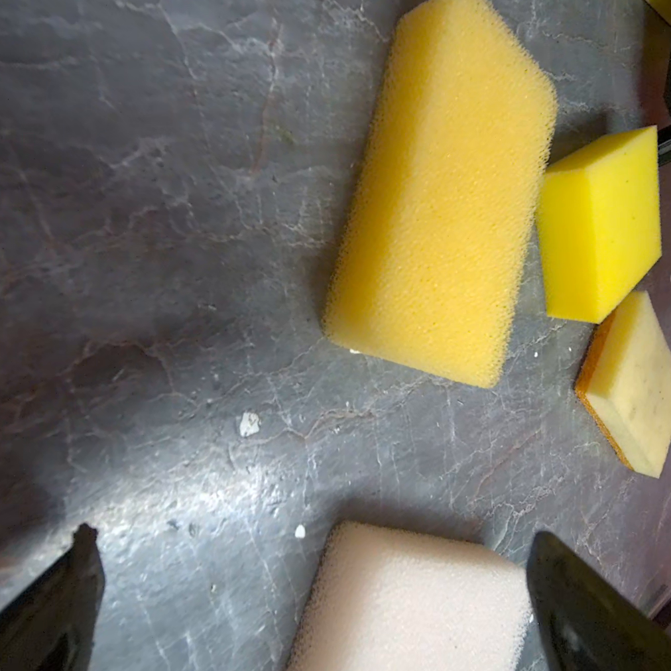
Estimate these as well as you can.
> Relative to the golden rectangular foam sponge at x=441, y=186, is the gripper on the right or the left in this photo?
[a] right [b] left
b
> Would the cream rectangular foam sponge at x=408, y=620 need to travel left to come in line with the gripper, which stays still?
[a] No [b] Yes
b
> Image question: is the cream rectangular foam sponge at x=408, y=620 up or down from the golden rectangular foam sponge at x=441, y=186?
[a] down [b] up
a
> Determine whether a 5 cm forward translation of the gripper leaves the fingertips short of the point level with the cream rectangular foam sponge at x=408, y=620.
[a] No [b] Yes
a
